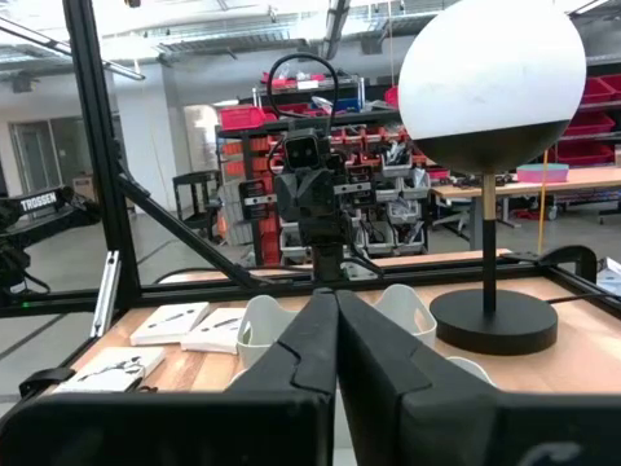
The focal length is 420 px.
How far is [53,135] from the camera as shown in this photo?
499.4cm

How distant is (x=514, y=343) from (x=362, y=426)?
0.475 m

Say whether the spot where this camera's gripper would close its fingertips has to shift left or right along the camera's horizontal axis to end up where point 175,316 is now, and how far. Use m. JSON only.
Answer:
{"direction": "left", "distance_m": 0.216}

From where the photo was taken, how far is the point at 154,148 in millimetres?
4966

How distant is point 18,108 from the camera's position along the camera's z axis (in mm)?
4815

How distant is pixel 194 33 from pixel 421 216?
3.631m

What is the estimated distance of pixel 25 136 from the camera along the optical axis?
492.2 cm

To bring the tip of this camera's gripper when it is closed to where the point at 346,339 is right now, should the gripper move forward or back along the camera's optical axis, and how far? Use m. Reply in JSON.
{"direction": "back", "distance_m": 0.025}

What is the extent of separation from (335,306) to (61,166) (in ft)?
19.400

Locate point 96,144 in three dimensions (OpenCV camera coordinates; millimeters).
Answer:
(-348, -144, 661)

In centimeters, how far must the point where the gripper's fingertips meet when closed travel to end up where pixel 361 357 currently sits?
3.5

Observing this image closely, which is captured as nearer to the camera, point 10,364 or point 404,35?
point 10,364

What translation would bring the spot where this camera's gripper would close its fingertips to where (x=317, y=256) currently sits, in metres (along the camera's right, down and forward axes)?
(0.006, 0.023, 0.626)

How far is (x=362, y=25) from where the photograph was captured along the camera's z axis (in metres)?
4.567

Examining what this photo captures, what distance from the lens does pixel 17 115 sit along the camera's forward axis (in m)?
4.818

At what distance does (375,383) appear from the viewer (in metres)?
0.067

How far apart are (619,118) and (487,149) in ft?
12.643

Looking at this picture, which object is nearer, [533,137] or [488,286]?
[533,137]

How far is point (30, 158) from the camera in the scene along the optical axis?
16.269ft

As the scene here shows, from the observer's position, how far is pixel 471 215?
2629 millimetres

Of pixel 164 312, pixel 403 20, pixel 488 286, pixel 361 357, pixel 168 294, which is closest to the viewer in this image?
pixel 361 357

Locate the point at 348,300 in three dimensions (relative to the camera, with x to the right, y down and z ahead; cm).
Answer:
(0.9, 1.6, 9.6)

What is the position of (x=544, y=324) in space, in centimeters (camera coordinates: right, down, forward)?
(27.6, 10.8, 50.4)

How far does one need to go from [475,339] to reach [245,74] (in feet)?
16.518

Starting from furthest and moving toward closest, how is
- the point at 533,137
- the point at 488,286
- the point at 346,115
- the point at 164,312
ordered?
the point at 346,115 → the point at 164,312 → the point at 488,286 → the point at 533,137

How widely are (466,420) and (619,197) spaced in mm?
4536

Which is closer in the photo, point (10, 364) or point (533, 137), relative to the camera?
point (533, 137)
